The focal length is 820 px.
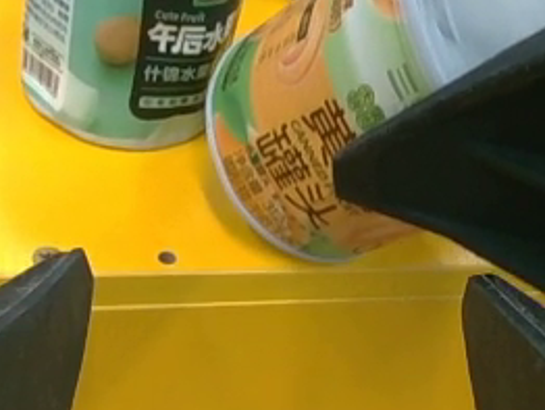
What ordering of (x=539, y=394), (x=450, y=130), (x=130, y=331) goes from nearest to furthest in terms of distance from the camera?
(x=539, y=394) < (x=450, y=130) < (x=130, y=331)

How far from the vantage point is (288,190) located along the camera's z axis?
20.8 cm

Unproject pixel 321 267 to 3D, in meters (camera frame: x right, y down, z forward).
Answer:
(0.014, 0.018, 0.234)

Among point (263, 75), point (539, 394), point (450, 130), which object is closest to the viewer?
point (539, 394)

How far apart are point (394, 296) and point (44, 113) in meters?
0.121

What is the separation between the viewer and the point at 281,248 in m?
0.230

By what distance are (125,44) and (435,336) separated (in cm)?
13.6

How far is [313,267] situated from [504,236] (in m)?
0.081

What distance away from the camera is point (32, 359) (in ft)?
0.390

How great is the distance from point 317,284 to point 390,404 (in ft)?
0.257

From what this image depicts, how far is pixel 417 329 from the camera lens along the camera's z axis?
0.265 m

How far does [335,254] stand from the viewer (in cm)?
22.8

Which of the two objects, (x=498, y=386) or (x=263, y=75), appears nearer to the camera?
(x=498, y=386)

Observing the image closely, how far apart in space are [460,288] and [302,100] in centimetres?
9.7

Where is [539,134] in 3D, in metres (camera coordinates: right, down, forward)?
(0.047, -0.012, 0.141)

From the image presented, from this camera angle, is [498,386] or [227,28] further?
[227,28]

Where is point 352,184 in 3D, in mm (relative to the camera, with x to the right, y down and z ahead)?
(17, -5, 174)

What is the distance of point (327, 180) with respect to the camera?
19.5 cm

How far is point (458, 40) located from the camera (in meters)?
0.160

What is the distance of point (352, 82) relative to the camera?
0.177 m

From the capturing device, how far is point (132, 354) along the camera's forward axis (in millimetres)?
234

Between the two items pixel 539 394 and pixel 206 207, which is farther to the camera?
pixel 206 207
